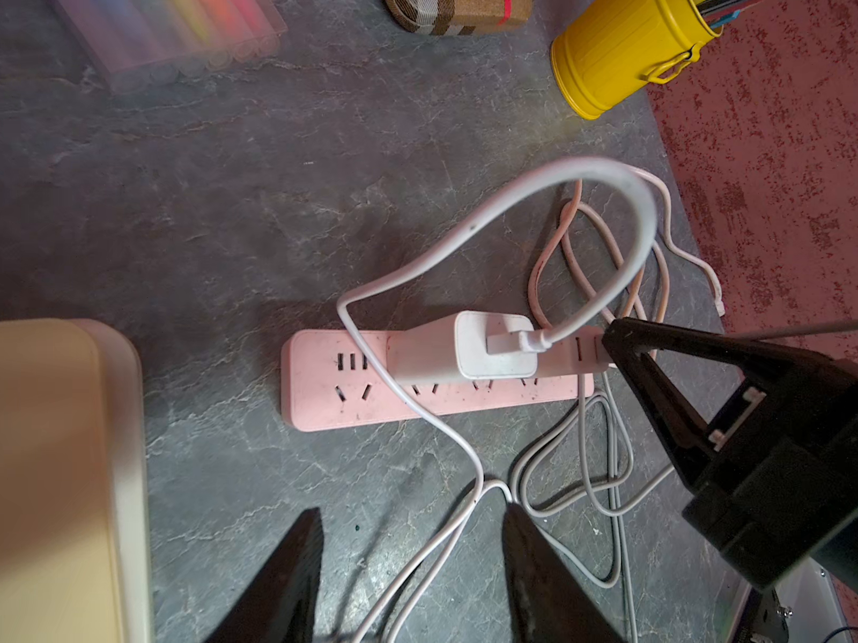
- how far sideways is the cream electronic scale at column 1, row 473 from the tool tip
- left by 12.2 cm
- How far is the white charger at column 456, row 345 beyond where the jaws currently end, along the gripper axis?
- 5.8 cm
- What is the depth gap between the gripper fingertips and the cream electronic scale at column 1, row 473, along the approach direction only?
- 1.4 cm
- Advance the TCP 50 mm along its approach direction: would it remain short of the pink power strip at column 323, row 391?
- yes
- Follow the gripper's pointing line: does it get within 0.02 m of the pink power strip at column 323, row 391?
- no
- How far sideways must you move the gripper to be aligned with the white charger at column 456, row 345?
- right by 1.7 cm
